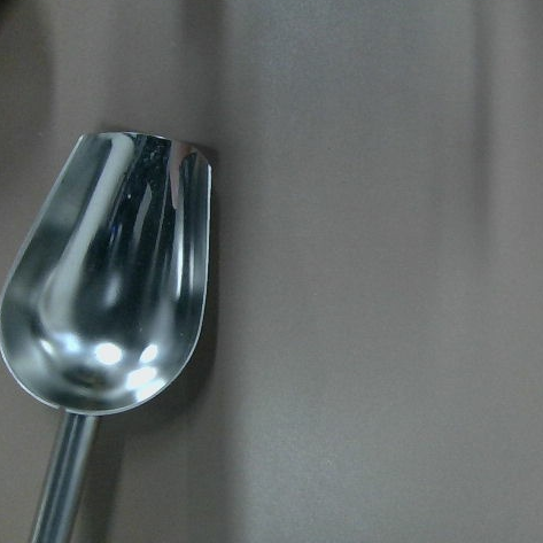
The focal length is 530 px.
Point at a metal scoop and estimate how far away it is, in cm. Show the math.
Location: (100, 313)
Edge pixels: (4, 290), (175, 375)
Span in the image = sqrt((175 - 4)^2 + (375 - 290)^2) = 191 px
True span: about 9.3 cm
Depth = focal length * true span / span in the image = 530 * 9.3 / 191 = 25.8 cm
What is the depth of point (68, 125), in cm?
29.6
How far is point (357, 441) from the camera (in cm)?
30.7
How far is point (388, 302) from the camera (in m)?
0.306
